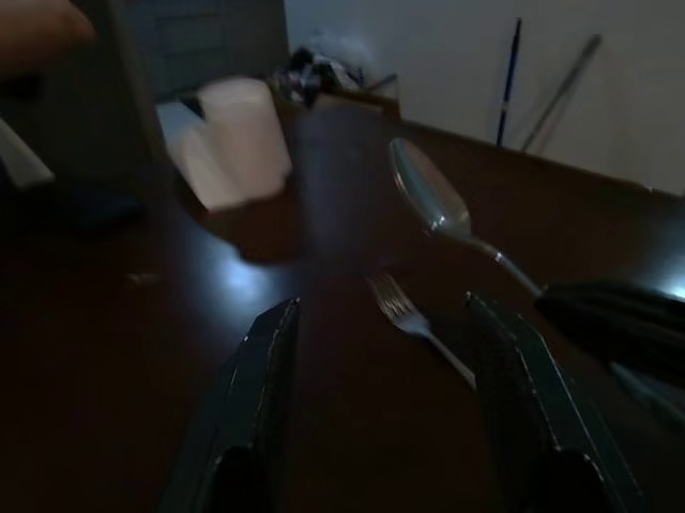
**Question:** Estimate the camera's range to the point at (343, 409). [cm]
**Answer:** 25.3

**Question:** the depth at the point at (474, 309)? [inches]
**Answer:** 4.1

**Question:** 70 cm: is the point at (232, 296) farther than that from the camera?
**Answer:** No.

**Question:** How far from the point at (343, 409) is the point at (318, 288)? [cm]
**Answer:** 11.7

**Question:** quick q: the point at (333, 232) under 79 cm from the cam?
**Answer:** Yes.

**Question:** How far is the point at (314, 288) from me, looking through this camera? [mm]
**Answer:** 350

